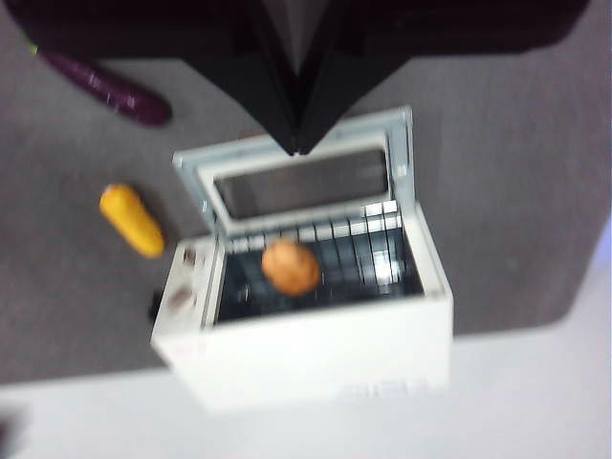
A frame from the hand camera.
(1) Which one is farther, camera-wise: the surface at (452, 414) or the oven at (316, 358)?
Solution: The surface at (452, 414).
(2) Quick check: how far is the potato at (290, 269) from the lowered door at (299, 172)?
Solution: 5.9 inches.
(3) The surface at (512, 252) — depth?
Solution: 28.3 inches.
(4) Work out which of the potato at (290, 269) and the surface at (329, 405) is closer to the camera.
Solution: The potato at (290, 269).
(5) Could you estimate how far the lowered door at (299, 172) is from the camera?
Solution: 24.0 inches.
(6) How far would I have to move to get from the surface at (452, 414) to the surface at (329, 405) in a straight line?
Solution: 8.9 inches.
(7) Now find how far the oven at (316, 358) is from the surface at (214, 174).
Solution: 10.6 inches.
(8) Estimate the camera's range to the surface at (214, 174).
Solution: 22.3 inches.
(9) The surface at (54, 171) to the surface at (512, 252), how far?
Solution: 27.8 inches.
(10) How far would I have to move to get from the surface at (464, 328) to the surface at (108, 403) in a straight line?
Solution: 29.7 inches.
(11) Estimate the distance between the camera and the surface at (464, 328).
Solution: 34.0 inches.
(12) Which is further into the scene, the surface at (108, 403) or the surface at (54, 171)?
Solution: The surface at (108, 403).
